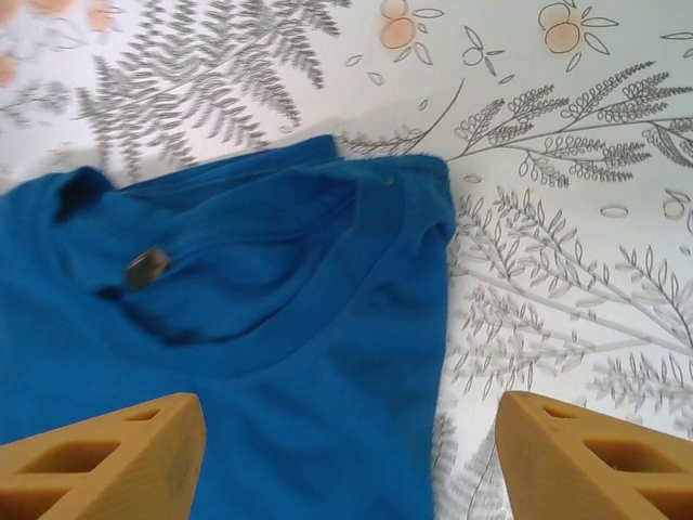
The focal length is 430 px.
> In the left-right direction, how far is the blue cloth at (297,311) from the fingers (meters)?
0.019 m to the left
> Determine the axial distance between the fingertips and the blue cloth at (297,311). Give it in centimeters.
6.0 cm
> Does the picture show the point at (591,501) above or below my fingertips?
below
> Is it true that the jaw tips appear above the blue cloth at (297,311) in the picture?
no
